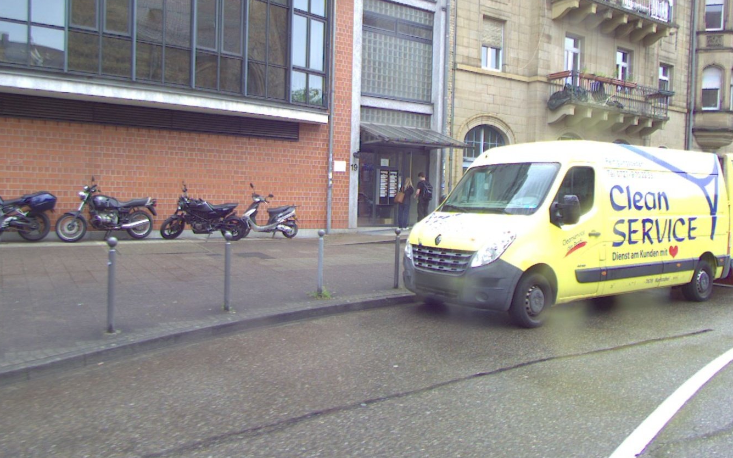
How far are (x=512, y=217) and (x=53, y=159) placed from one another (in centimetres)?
998

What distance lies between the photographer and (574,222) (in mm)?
7477

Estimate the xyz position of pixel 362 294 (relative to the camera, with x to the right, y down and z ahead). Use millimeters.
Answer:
(-81, 903, 7926)

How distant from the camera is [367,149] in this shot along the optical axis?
18.8 meters

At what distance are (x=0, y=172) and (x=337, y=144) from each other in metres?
8.60

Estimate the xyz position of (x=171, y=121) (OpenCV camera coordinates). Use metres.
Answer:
(-4.83, -2.55, 12.94)

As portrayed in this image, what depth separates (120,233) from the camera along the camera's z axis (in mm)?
11787

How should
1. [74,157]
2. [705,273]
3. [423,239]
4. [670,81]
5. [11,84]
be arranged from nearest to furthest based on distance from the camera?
[423,239] < [705,273] < [11,84] < [74,157] < [670,81]

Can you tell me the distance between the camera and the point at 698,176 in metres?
9.59

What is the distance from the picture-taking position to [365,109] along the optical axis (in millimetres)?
16720

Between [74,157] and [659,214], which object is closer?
[659,214]

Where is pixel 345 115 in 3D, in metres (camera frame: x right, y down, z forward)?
(-0.64, -3.23, 15.88)

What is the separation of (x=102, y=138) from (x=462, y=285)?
9305mm

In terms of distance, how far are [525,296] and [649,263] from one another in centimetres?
275

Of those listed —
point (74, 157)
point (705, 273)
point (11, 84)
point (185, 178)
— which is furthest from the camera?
point (185, 178)

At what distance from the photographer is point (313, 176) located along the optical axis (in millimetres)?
15402

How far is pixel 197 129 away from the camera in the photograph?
525 inches

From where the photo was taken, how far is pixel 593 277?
7.81 metres

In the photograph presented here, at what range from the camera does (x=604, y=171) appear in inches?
314

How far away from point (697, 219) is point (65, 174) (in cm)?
1250

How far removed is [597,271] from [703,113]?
24.1m

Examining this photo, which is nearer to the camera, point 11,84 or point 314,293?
point 314,293
